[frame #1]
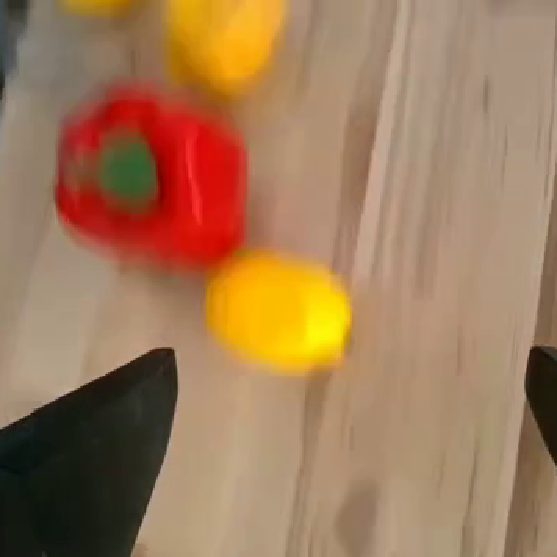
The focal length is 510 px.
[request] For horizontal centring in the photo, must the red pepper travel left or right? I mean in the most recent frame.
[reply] right
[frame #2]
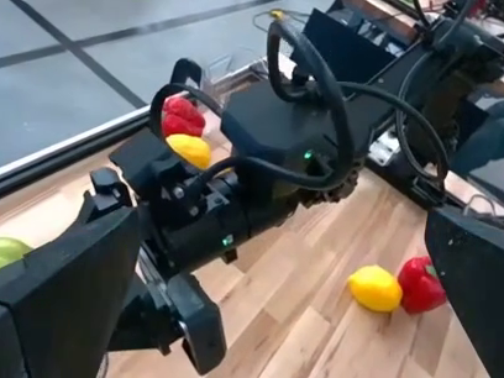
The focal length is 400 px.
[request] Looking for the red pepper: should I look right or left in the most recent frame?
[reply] right
